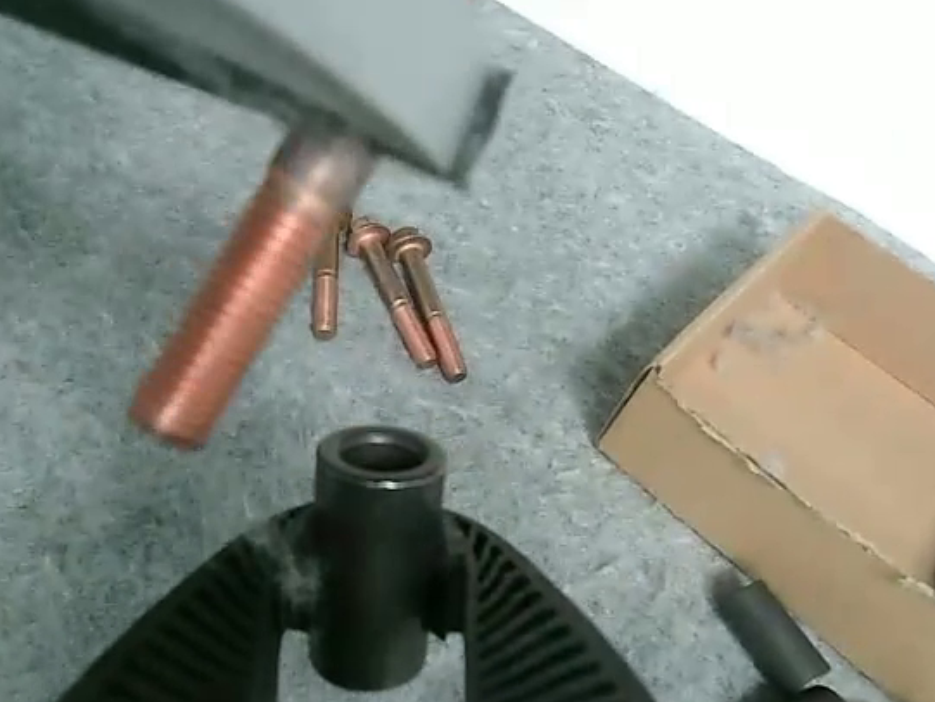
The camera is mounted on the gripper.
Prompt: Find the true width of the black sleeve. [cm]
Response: 1.9

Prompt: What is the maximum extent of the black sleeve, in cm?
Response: 3.8

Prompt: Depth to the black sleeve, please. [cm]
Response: 10.5

